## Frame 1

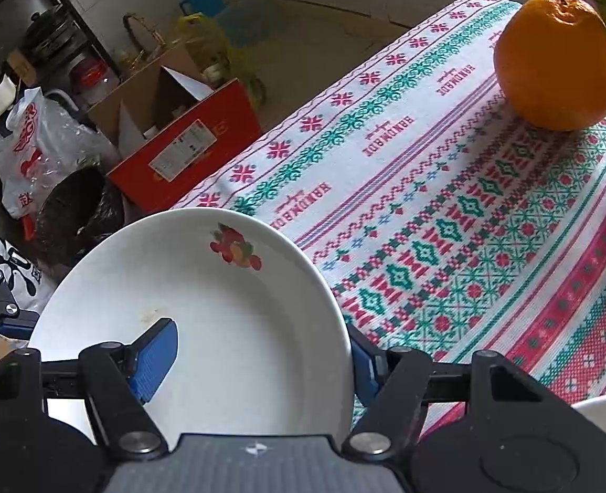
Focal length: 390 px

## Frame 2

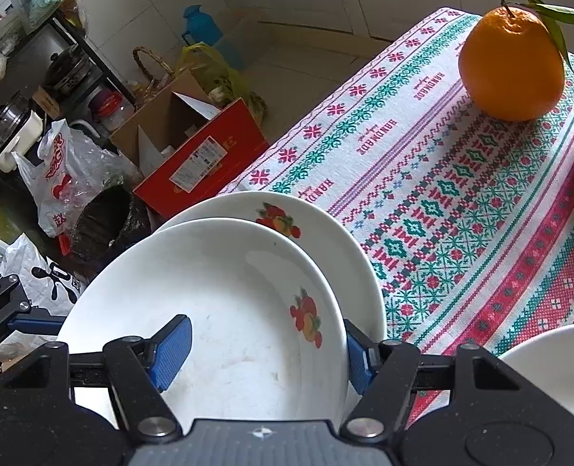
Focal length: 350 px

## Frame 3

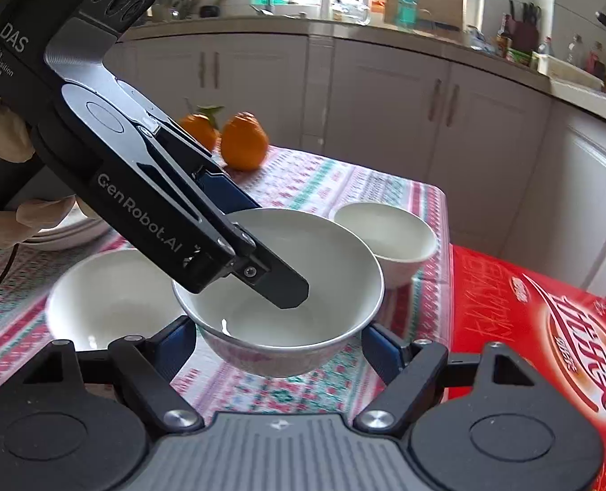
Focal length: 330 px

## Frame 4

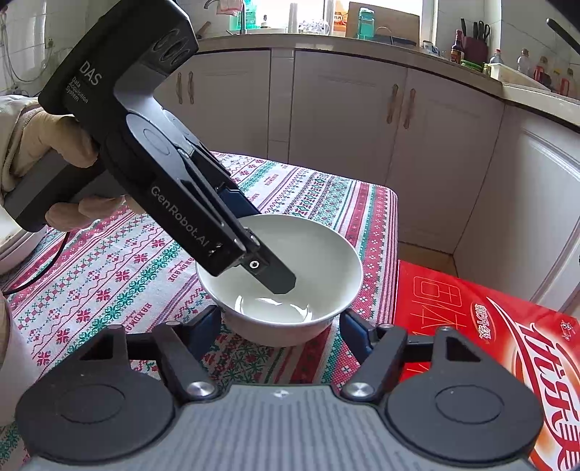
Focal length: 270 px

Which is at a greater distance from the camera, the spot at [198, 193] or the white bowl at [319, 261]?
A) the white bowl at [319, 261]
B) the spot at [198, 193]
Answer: A
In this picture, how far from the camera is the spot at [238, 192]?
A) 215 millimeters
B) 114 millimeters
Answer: A
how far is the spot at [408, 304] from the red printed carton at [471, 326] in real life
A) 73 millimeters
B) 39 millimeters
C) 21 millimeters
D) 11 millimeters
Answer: A
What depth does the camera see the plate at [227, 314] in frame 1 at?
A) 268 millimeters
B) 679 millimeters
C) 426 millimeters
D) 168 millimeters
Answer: D
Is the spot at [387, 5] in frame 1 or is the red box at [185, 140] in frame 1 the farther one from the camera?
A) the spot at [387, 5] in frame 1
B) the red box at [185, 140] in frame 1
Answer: A
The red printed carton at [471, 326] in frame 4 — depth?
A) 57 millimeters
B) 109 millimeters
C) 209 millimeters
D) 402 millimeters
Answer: C
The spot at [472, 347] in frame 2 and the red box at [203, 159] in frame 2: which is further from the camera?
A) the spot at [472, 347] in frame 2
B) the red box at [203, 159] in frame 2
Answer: B
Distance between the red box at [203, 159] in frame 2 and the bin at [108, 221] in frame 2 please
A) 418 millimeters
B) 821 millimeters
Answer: A
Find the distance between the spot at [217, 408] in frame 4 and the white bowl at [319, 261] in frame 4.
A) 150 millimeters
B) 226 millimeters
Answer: A
